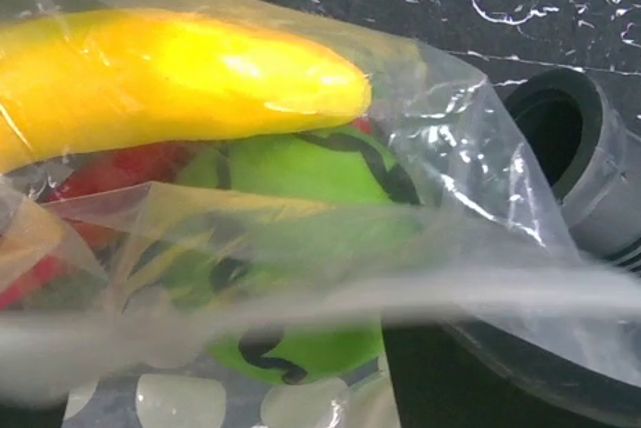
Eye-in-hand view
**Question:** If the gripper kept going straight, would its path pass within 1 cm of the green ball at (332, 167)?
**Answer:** no

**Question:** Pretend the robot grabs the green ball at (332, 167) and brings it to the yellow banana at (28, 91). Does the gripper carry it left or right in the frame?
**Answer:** left

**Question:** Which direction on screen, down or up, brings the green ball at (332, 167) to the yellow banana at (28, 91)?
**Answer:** up

